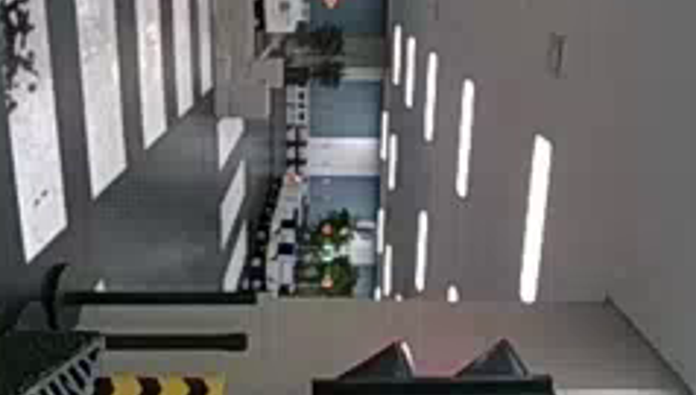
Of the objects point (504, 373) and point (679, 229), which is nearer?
point (504, 373)

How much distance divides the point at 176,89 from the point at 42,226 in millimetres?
2445

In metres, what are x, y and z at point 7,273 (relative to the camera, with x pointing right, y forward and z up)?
(-1.288, 2.411, -0.285)

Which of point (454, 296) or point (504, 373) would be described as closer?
point (504, 373)

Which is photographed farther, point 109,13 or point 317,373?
point 109,13

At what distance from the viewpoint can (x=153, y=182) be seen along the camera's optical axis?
14.263 feet

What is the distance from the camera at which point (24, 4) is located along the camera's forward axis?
2.430m

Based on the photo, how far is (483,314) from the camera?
10.600 ft

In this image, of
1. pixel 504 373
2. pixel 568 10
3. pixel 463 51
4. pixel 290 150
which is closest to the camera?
pixel 504 373

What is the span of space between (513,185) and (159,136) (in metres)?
2.711

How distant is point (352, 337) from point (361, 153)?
11527 mm

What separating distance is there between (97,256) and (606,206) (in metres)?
2.700

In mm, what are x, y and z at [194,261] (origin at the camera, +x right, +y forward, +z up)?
(-1395, 5826, -576)

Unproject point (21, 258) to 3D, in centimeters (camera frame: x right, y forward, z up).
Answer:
(-128.4, 250.9, -23.9)

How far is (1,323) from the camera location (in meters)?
2.383

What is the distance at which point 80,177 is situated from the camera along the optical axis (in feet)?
10.065

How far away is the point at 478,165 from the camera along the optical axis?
613.4 cm

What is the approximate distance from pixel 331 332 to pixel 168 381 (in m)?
0.800

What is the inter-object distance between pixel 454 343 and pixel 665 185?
117.4cm

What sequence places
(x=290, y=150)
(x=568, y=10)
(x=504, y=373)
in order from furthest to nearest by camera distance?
(x=290, y=150) > (x=568, y=10) > (x=504, y=373)

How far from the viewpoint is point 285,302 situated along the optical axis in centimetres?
331.5

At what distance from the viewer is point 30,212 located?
8.468ft

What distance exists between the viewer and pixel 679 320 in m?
2.705
